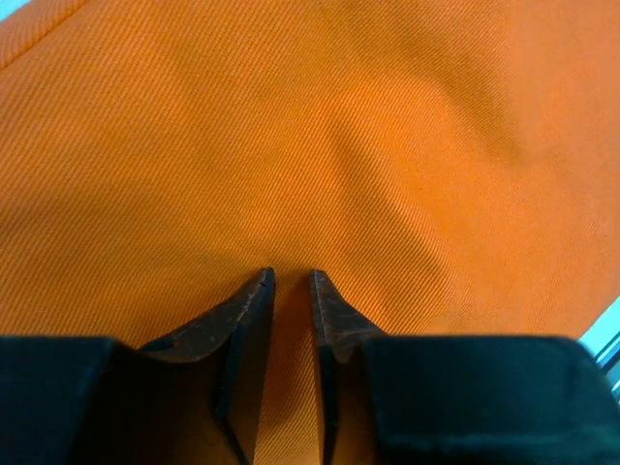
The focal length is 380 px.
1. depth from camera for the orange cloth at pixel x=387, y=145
The camera is 5.7 inches from the orange cloth at pixel x=387, y=145.
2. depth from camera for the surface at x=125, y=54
The camera is 4.5 inches from the surface at x=125, y=54.
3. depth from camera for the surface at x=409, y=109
The camera is 5.8 inches from the surface at x=409, y=109.
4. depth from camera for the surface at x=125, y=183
The camera is 4.7 inches from the surface at x=125, y=183.
